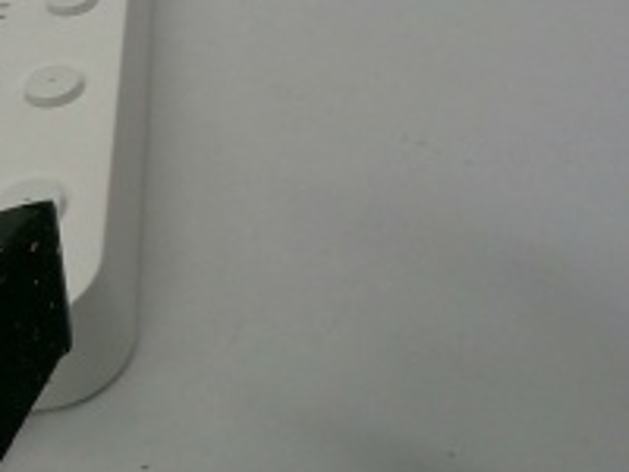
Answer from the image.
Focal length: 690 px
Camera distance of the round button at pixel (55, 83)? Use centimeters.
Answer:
17.0 centimeters
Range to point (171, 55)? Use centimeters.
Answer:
23.3 centimeters
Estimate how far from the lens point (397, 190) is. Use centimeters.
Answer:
19.0 centimeters
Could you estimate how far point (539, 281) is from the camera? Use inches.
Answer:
6.7 inches
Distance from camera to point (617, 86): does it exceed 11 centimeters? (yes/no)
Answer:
Yes
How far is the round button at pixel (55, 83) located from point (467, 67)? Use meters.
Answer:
0.132 meters
